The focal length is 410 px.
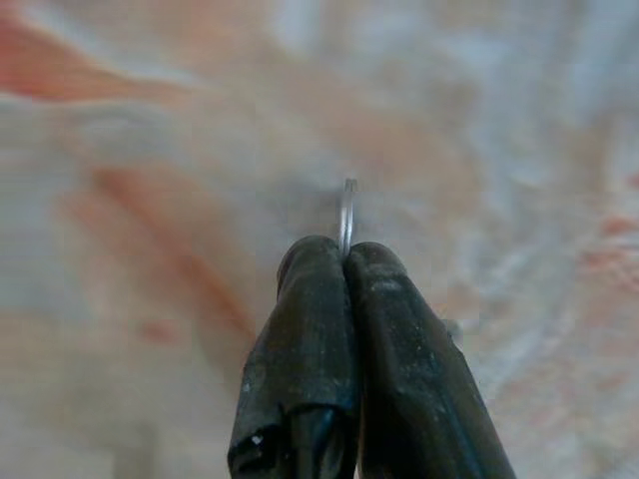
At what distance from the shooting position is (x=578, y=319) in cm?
21.1

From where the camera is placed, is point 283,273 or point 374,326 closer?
point 374,326

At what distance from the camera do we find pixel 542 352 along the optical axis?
0.214 meters

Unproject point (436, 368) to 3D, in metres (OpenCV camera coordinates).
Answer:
(0.017, 0.019, 0.058)

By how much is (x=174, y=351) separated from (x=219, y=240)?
41 mm

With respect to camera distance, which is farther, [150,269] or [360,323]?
[150,269]

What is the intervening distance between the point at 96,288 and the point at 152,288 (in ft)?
0.051

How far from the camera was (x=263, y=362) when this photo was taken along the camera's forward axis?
0.060 meters

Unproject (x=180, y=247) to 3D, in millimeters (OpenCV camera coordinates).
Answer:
(-41, 3, 123)

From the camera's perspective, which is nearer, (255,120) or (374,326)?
(374,326)

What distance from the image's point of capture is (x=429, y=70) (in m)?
0.131

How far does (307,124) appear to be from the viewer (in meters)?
0.123

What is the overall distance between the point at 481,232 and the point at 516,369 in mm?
96

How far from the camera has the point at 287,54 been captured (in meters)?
0.117

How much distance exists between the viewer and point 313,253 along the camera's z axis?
8.4cm

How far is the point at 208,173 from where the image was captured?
11.8cm

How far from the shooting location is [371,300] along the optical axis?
67 millimetres

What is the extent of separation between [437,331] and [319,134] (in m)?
0.079

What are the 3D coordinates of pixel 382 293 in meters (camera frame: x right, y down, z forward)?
(0.011, 0.010, 0.068)

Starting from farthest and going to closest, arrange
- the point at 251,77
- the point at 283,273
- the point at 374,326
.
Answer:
1. the point at 251,77
2. the point at 283,273
3. the point at 374,326

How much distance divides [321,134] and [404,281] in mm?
68

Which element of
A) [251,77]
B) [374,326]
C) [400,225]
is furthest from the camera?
[400,225]
